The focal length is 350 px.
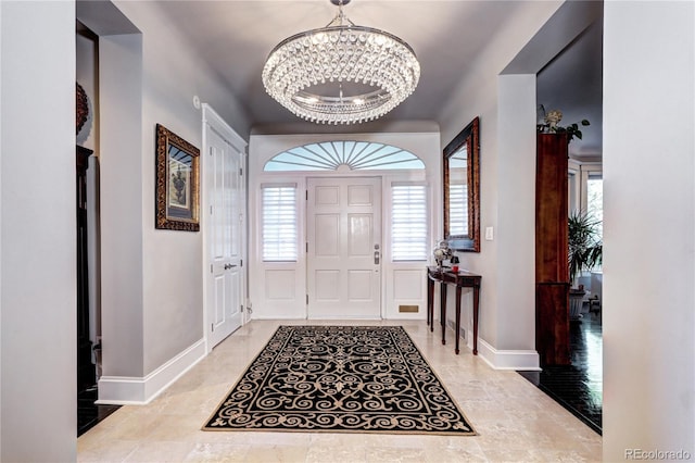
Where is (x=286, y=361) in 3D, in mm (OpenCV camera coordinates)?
(-572, 1209, 3246)

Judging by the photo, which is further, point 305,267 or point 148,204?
point 305,267

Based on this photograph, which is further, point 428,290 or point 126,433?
point 428,290

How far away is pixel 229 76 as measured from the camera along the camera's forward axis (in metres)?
3.62

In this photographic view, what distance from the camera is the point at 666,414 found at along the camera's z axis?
95 centimetres

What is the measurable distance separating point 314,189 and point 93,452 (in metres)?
3.79

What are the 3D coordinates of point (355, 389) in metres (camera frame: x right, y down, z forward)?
(0.06, 1.19, 2.61)

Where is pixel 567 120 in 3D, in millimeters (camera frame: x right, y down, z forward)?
(2941, -1489, 4660)

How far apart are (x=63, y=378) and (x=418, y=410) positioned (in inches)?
79.0

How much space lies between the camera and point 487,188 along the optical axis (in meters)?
3.34

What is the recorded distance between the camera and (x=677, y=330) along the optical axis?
3.06ft

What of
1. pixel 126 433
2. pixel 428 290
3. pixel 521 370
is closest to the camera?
pixel 126 433

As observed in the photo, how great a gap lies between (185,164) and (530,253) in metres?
3.14

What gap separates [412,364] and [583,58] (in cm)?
322

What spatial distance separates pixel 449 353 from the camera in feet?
11.5

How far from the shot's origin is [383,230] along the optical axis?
5.06 metres

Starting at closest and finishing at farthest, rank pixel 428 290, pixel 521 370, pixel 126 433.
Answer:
1. pixel 126 433
2. pixel 521 370
3. pixel 428 290

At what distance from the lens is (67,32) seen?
97 cm

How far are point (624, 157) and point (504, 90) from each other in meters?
2.25

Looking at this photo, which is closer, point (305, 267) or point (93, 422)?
point (93, 422)

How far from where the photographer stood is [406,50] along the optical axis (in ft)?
7.60

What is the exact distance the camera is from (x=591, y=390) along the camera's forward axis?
262 cm

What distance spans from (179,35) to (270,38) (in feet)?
2.40
